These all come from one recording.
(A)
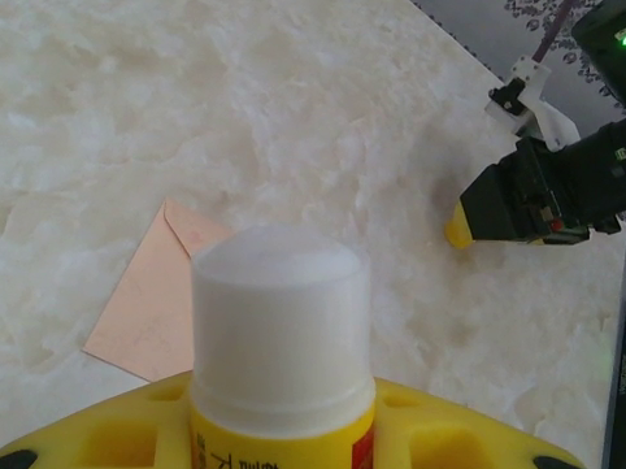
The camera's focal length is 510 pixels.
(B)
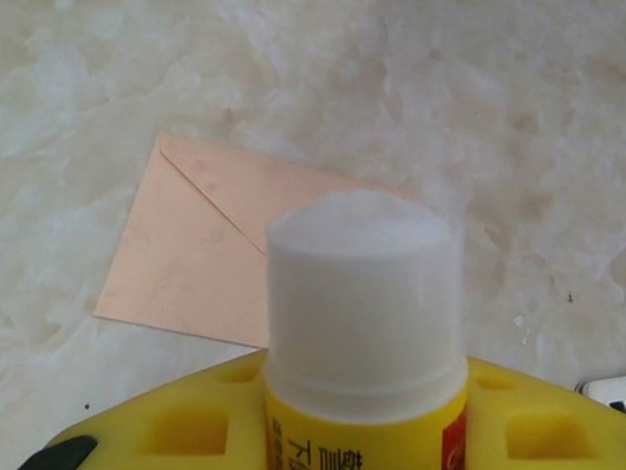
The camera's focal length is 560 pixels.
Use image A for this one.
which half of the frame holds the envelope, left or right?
left
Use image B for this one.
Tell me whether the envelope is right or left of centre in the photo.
left
